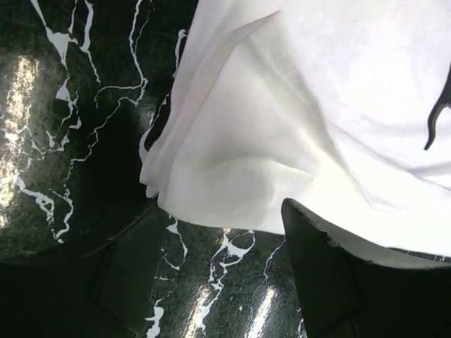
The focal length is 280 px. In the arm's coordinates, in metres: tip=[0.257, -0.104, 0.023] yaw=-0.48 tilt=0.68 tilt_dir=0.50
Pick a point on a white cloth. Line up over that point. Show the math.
White cloth: at (304, 98)
Where the gripper would land: (213, 197)
Error right in the image ~ 0.059 m
Error up in the image ~ 0.056 m
Image right, in the arm's axes = (cos(yaw), sin(yaw)) = (cos(-0.48), sin(-0.48)) = (0.887, -0.462)
Image up, in the arm's axes = (-sin(yaw), cos(yaw)) = (0.462, 0.887)
Move = error right * image right + error up * image up = 0.059 * (0.887, -0.462) + 0.056 * (0.462, 0.887) = (0.078, 0.022) m
Target = tip + move = (0.257, -0.104) + (0.078, 0.022) = (0.335, -0.082) m
Distance to move = sqrt(0.078**2 + 0.022**2) = 0.081 m
Already lined up (within 0.02 m)? 0.081 >= 0.02, so no
